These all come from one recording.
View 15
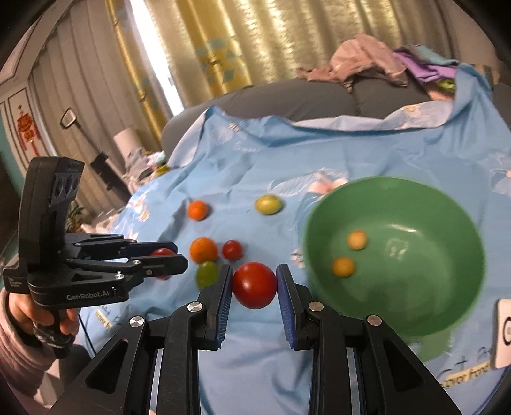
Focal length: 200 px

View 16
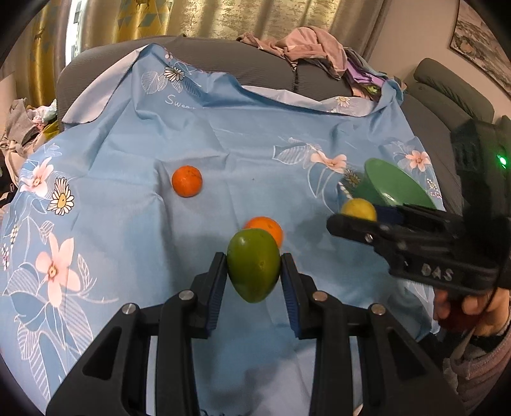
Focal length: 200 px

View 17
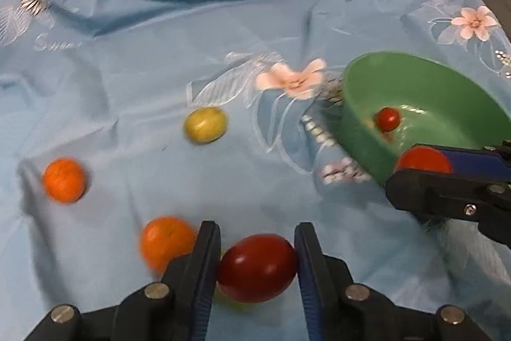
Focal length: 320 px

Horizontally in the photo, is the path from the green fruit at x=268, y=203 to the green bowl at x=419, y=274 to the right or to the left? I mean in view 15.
right
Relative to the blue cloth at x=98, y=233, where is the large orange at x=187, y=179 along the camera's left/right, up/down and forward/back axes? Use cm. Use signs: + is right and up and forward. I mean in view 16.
(+10.2, +6.7, +6.1)
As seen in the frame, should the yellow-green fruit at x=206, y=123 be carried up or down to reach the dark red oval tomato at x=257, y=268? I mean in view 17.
down
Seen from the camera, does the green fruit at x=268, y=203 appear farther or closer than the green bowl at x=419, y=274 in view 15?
farther
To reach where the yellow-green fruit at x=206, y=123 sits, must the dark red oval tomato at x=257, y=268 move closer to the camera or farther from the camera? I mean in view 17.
farther
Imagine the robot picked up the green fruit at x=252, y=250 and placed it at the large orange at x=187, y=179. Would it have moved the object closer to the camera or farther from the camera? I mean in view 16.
farther
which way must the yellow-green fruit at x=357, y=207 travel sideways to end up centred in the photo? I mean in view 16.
left
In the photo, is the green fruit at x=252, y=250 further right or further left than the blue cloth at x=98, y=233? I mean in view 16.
right
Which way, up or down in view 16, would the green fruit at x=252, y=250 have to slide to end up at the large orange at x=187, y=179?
up
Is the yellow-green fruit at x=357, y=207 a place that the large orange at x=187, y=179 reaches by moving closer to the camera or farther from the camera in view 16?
closer
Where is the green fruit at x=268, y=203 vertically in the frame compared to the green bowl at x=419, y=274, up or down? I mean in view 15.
up
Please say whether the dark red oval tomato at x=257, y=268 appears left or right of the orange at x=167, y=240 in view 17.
right
